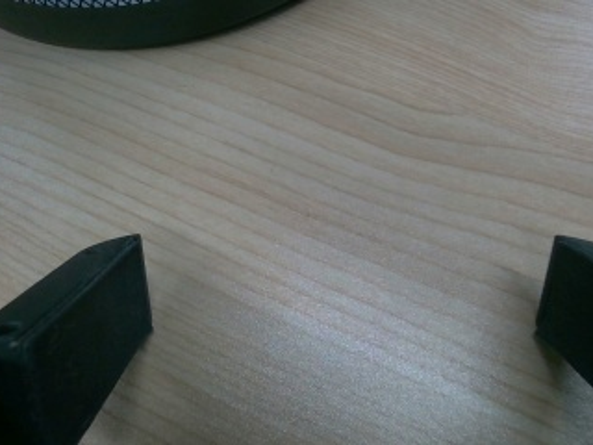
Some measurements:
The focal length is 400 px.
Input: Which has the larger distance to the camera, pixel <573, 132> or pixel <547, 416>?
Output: Pixel <573, 132>
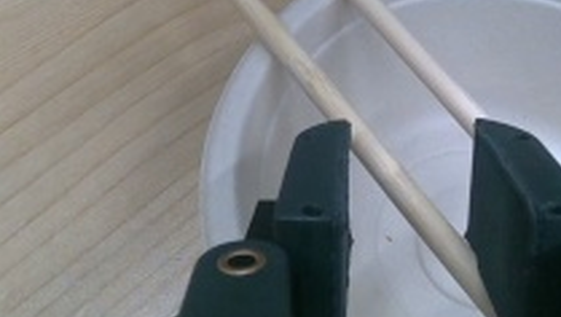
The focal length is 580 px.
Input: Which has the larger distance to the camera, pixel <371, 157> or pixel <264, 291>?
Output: Pixel <371, 157>
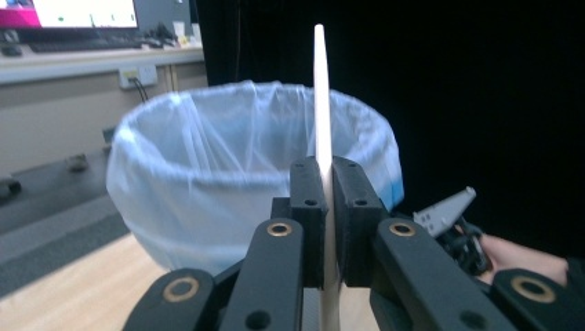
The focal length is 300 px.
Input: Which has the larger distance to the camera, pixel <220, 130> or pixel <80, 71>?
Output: Pixel <80, 71>
